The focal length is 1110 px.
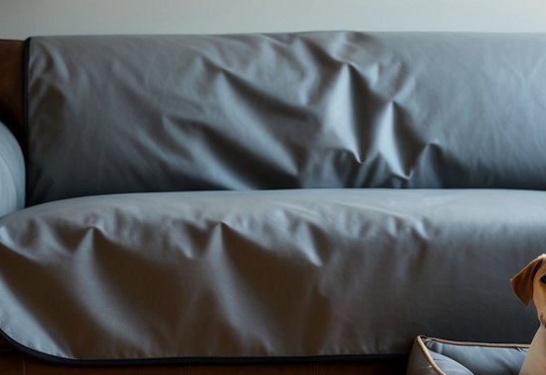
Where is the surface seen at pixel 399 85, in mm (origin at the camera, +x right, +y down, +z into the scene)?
(356, -286, 3108)

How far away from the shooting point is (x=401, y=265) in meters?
2.49

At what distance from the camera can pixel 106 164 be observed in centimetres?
302

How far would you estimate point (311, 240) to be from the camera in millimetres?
2501

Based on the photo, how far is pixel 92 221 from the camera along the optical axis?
2.53 m

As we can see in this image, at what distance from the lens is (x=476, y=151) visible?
304 centimetres

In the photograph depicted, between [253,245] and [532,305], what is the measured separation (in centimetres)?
66

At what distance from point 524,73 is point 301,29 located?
87 centimetres

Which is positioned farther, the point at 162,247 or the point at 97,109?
the point at 97,109

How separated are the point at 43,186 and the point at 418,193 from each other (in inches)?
39.5

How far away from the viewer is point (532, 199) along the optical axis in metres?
2.71

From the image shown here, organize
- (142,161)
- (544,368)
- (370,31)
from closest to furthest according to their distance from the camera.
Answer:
1. (544,368)
2. (142,161)
3. (370,31)

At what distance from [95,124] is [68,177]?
160mm

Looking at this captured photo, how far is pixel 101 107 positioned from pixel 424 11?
1.21m

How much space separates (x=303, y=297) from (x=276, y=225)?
17 centimetres

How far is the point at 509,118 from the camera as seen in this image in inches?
121

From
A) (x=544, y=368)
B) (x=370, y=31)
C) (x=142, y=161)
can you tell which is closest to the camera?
(x=544, y=368)

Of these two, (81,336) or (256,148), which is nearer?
(81,336)

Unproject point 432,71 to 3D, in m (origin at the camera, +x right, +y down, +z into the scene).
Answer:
(0.45, -0.33, 3.12)

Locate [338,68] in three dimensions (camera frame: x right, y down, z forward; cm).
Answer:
(19, -33, 313)

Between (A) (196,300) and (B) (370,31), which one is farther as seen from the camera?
(B) (370,31)

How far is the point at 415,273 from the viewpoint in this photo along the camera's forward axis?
8.16 ft

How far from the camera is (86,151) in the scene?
3.02 metres
